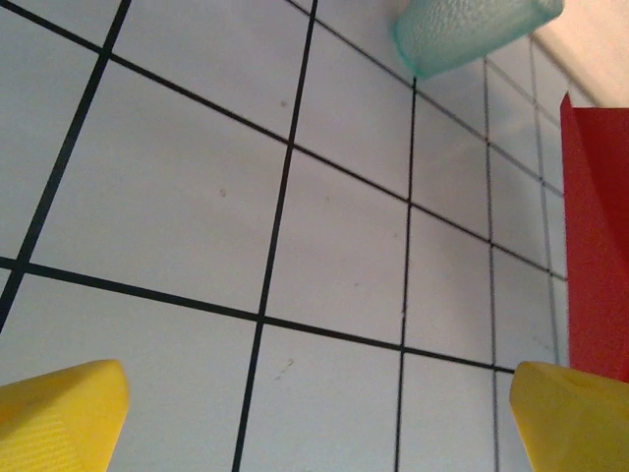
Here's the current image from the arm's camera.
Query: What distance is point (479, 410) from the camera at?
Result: That's 27.1 centimeters.
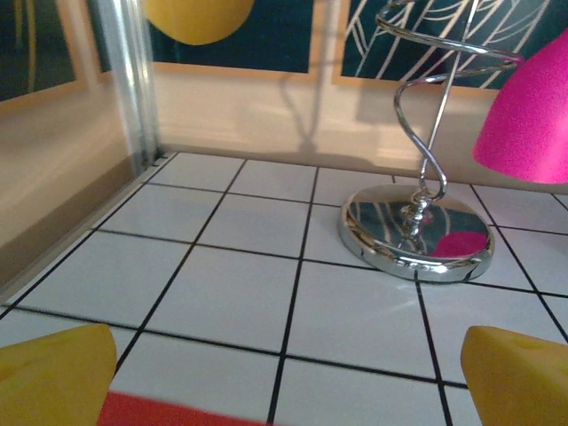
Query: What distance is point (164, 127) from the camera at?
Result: That's 52.1 centimeters.
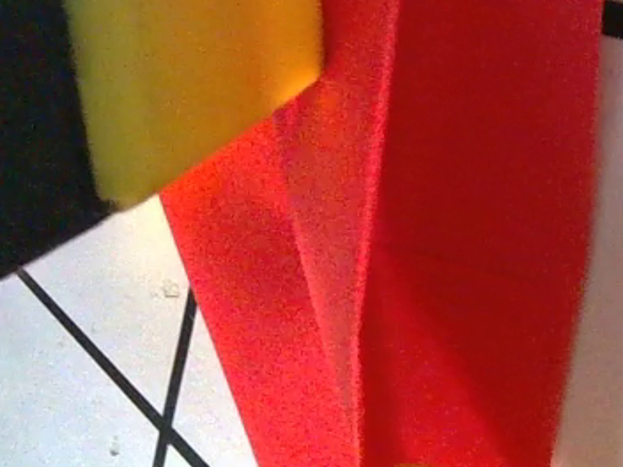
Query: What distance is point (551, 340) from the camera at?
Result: That's 8.6 centimeters.
